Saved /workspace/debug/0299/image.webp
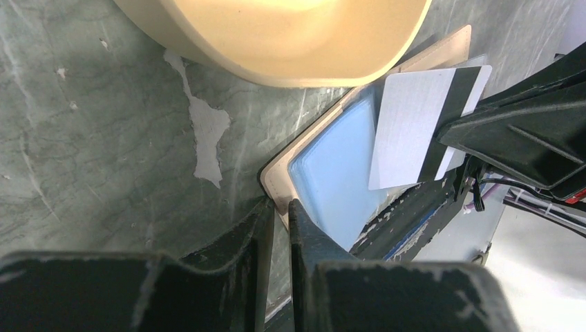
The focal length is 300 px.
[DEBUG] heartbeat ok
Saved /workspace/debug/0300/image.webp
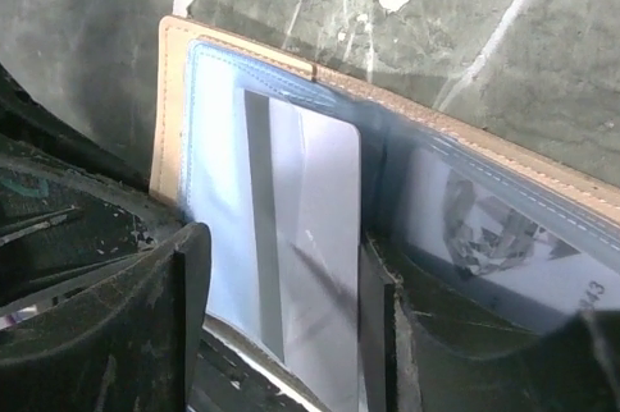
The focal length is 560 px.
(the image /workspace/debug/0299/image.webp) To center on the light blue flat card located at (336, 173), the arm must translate right.
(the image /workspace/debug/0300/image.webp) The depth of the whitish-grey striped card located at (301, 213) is 15.2 centimetres.
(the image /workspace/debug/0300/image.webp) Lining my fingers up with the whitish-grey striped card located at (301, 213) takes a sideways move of 0.5 centimetres right.
